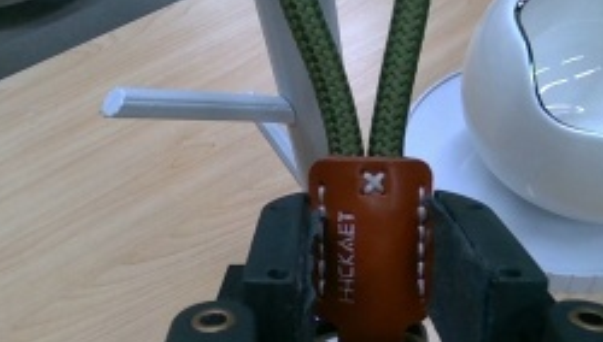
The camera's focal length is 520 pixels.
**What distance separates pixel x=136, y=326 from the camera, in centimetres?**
approximately 26.4 cm

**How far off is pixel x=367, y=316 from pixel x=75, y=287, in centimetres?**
approximately 23.7 cm

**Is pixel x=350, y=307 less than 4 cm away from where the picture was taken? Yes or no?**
no

